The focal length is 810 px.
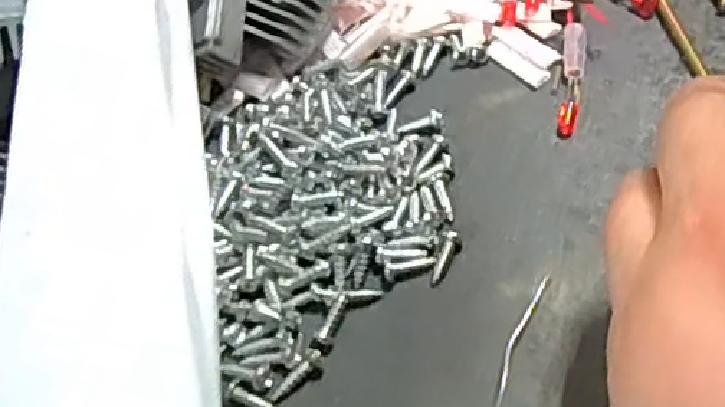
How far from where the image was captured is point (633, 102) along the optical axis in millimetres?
230

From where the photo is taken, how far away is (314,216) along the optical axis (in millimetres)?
224

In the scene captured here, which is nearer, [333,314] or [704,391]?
[704,391]

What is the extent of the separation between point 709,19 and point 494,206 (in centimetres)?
9.6

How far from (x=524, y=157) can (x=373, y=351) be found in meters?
0.068

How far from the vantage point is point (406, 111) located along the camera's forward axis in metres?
0.241

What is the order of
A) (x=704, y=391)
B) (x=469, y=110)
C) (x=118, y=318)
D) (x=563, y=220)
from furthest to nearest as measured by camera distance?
(x=469, y=110), (x=563, y=220), (x=118, y=318), (x=704, y=391)

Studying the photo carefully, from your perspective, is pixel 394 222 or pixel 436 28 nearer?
pixel 394 222

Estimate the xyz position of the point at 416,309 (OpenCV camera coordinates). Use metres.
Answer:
(0.014, 0.027, 0.211)

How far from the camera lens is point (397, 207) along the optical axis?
0.223 m

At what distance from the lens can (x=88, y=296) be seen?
19.3 cm

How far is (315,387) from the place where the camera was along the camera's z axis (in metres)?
0.206

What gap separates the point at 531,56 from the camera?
0.798 feet

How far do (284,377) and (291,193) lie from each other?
0.158ft

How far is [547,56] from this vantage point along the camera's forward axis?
242 mm

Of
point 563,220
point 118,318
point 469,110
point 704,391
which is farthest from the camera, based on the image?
point 469,110

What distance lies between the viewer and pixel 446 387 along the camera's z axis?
200 millimetres

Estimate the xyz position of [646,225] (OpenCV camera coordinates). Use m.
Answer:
(0.053, 0.004, 0.148)

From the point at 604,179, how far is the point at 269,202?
0.091m

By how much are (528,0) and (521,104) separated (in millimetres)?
40

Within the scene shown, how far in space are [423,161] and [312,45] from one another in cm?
5.5

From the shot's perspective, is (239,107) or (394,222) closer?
(394,222)

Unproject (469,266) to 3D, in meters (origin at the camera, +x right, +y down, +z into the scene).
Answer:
(0.028, 0.016, 0.213)
